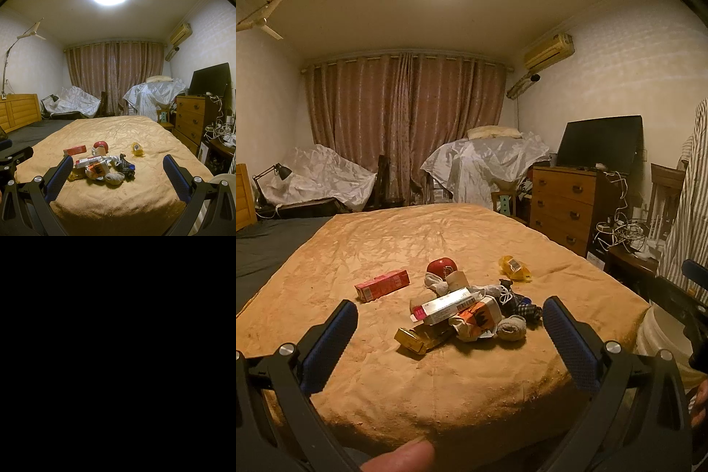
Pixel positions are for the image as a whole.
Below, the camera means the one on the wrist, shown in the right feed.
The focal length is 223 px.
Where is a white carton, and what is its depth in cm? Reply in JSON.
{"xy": [449, 307], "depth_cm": 36.3}
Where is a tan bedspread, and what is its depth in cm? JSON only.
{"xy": [449, 239], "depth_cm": 91.7}
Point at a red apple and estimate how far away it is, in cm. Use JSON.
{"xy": [441, 267], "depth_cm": 54.0}
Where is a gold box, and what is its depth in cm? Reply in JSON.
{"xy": [413, 340], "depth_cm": 33.3}
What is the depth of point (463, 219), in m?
1.250
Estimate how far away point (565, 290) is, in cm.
51.1
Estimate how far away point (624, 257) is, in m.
0.912
